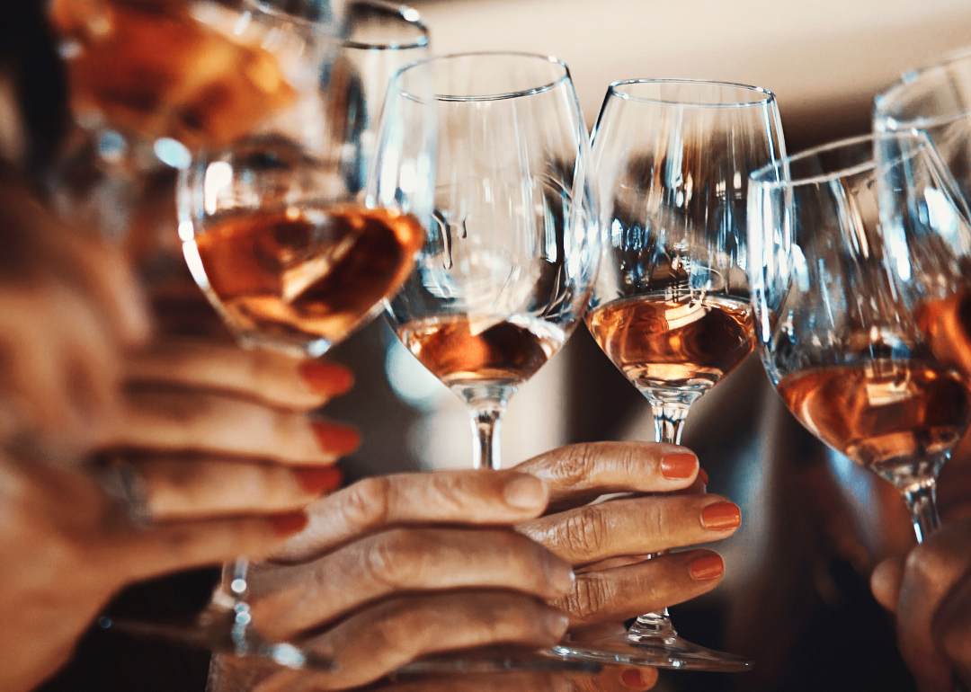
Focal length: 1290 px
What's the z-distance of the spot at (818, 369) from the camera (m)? 0.479m, roughly.
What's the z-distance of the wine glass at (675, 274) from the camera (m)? 0.511m, roughly.
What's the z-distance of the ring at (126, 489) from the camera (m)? 0.338m, roughly.
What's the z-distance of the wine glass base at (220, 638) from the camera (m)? 0.365m, roughly.
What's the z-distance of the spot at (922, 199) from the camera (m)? 0.468m, roughly.
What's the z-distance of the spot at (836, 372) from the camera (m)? 0.474m, roughly.
